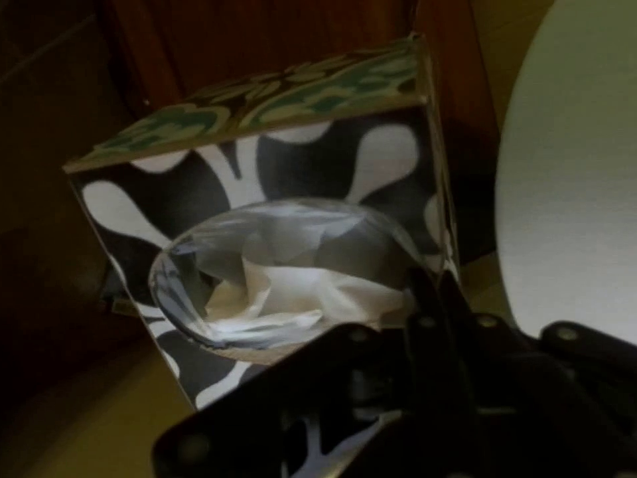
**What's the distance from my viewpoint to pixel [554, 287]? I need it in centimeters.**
22.1

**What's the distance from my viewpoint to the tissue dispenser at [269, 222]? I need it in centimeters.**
15.8

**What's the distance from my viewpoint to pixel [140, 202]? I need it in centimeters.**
16.3

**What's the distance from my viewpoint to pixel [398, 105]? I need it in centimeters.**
13.4

